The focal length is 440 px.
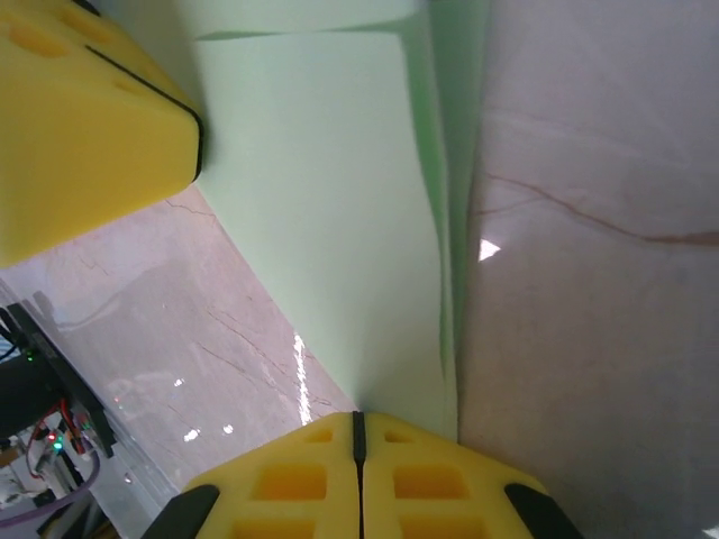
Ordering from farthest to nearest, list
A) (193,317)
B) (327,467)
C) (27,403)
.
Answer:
1. (27,403)
2. (193,317)
3. (327,467)

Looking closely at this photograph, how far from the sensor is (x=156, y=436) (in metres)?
0.251

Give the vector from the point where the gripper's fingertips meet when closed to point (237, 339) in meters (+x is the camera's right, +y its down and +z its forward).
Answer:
(-0.034, -0.016, 0.029)

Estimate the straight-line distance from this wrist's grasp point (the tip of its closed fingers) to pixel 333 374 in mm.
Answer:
14

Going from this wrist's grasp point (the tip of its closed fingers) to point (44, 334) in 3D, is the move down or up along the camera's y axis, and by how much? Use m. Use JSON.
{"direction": "down", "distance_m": 0.024}

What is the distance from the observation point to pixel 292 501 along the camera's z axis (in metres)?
0.060

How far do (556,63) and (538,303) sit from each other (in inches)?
1.11

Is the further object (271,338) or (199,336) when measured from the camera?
(199,336)

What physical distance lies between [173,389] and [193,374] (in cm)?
3.5

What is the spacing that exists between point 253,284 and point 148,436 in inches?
8.47

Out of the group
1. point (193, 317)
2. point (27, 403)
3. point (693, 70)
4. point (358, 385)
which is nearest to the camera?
point (693, 70)

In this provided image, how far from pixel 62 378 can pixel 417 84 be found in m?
0.425

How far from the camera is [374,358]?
8.3 centimetres

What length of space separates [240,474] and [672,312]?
0.199ft

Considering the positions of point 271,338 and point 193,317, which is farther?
point 193,317

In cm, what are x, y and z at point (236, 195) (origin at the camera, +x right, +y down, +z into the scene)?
(-2.5, -1.6, 9.2)

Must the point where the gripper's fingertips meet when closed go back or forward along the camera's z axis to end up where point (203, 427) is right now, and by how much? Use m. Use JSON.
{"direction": "forward", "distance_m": 0.086}

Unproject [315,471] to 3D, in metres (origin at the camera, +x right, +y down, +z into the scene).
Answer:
(-0.006, 0.032, 0.070)

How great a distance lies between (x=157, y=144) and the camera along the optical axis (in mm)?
79

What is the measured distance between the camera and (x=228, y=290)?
0.113 meters

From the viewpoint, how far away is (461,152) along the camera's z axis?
5.5 centimetres

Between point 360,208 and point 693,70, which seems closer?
point 693,70

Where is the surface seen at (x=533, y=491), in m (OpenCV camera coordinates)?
(0.025, 0.031, 0.061)

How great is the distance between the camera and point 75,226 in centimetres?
7.5

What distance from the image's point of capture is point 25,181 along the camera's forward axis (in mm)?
66

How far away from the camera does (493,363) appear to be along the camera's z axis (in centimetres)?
6.5
